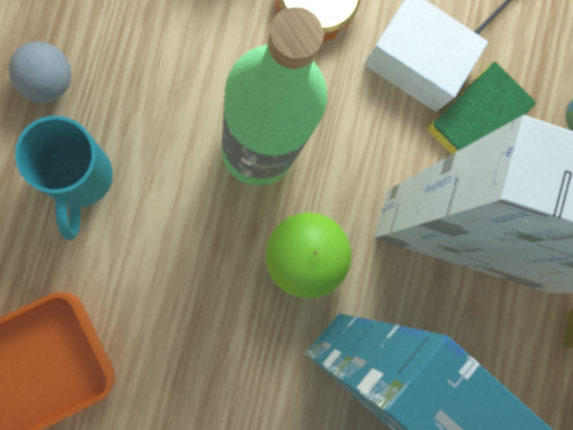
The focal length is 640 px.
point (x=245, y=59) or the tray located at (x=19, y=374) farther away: the tray located at (x=19, y=374)
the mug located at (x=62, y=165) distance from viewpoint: 25 in
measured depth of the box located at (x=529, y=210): 15 in
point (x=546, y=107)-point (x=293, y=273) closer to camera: point (x=293, y=273)
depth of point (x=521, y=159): 15 in
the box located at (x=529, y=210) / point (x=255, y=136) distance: 8 in
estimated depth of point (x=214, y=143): 26 in
